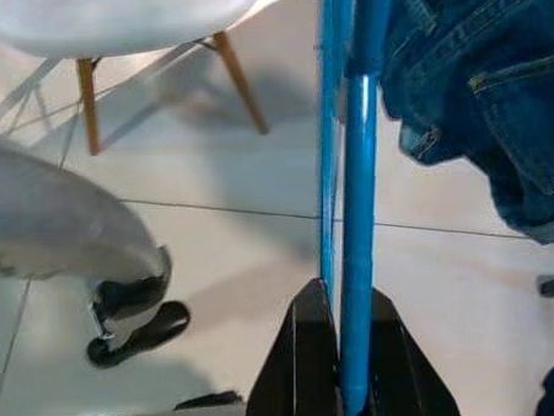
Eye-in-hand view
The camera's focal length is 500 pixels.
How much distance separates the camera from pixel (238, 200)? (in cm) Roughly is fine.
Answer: 95cm.
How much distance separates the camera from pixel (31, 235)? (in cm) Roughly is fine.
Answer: 41cm.
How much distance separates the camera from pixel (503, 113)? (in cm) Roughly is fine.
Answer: 30cm.
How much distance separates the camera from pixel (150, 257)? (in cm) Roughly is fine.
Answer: 55cm.
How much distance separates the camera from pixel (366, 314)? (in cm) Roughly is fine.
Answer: 7cm.
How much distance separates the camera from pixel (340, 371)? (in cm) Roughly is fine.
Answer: 7cm.
